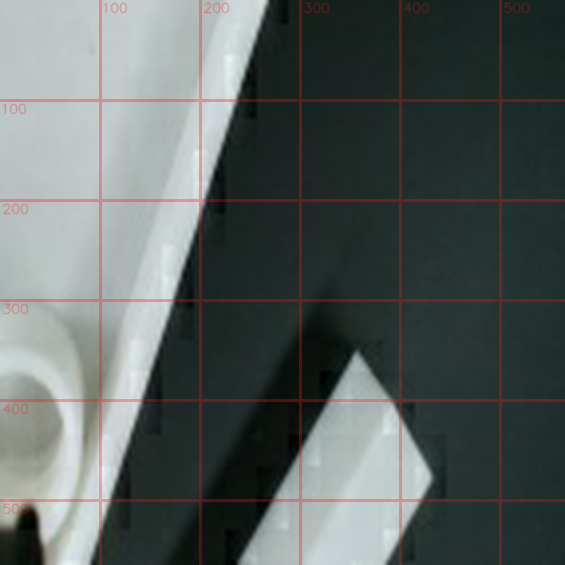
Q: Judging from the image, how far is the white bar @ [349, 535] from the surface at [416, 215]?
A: 6.5 cm
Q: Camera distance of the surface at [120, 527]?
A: 20.0 cm
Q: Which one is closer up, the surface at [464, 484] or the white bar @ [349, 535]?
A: The white bar @ [349, 535]
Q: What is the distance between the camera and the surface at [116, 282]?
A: 19.0 cm
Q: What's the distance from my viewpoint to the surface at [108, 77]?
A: 18.1 cm
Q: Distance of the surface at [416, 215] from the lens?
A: 21.6 cm
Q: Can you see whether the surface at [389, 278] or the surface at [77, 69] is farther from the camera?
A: The surface at [389, 278]
